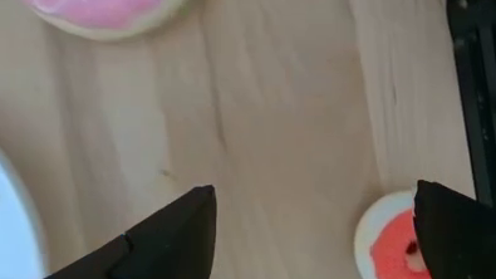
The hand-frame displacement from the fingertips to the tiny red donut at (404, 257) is 0.049 m right, 0.066 m down and 0.057 m forward.
